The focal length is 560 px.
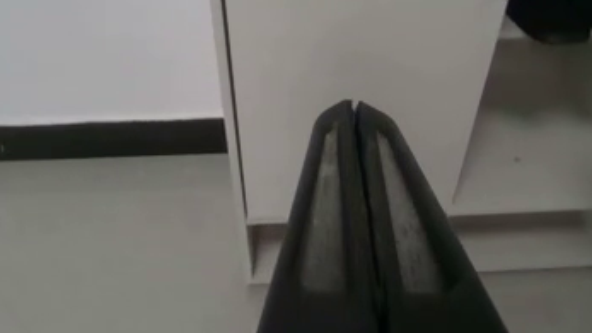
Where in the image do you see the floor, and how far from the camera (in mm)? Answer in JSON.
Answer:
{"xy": [21, 292], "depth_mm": 777}

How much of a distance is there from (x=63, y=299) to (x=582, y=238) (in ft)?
2.426

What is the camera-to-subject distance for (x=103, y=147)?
3.004ft

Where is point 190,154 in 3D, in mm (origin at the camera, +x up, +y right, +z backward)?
(21, -175, -934)

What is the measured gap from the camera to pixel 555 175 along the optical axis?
733mm

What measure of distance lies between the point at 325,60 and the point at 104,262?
0.484 m

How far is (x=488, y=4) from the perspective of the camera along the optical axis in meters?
0.480

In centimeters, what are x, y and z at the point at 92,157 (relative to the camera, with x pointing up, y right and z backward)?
(1.5, -33.4, -93.0)

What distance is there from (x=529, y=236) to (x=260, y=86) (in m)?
0.510

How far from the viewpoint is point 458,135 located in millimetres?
589

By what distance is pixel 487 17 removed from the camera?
1.606ft

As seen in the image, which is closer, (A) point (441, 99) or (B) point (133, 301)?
(A) point (441, 99)

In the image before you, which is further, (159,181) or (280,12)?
(159,181)

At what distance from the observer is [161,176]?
0.912 m

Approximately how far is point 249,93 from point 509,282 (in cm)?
49.5

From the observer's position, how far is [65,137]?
89.9cm

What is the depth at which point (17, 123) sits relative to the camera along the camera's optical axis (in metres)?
0.882
